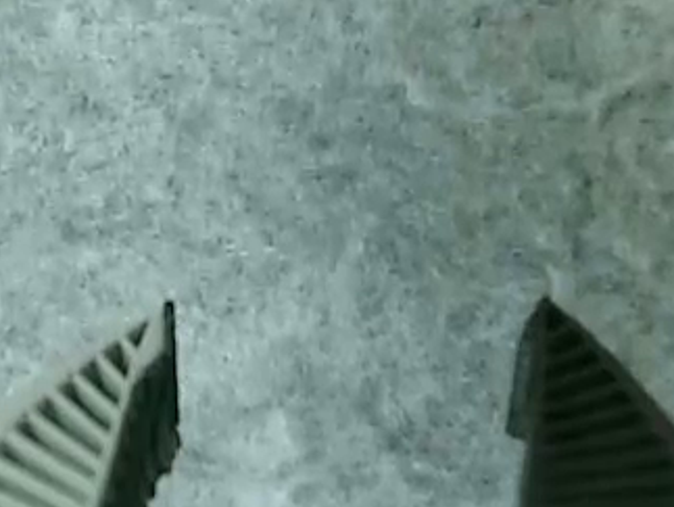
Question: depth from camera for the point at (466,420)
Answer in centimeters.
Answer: About 16.3 cm from the camera.

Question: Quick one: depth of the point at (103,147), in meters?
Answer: I'd say 0.161 m.

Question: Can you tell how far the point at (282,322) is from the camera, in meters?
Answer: Roughly 0.163 m from the viewpoint.

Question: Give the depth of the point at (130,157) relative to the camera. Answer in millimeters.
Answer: The camera is 161 mm from the point at (130,157).

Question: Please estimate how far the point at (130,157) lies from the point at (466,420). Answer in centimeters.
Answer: roughly 7.3 cm

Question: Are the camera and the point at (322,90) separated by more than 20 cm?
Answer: No.

